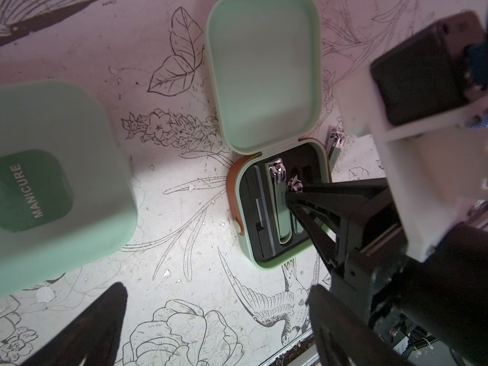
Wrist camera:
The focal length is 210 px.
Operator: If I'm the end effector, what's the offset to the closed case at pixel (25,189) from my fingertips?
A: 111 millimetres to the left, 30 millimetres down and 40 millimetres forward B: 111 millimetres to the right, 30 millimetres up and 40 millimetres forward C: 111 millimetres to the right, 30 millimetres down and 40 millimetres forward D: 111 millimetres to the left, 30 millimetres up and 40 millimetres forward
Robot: D: 111 millimetres to the left, 30 millimetres up and 40 millimetres forward
